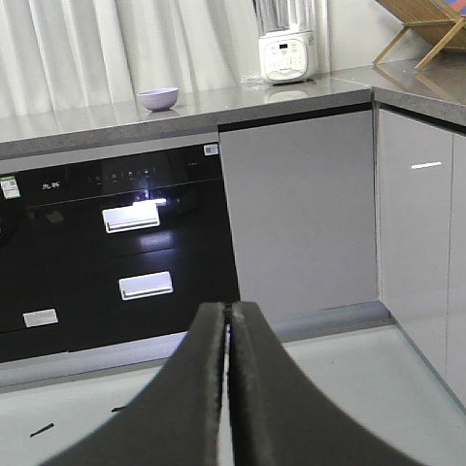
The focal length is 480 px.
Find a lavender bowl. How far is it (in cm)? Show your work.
Position in the image: (159, 99)
Endpoints: (141, 102), (178, 97)
Size in pixels = sqrt((178 - 141)**2 + (102 - 97)**2) = 37 px
Actual size ~ 11.7 cm
Distance = focal length * actual size / size in pixels = 480 * 11.7 / 37 = 151.8 cm
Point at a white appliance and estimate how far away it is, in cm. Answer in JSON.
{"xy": [288, 52], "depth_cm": 168.3}
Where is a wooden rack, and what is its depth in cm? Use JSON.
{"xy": [429, 29], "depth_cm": 172.8}
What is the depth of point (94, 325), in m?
1.595
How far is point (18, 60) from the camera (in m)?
1.855
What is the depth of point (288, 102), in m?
1.374
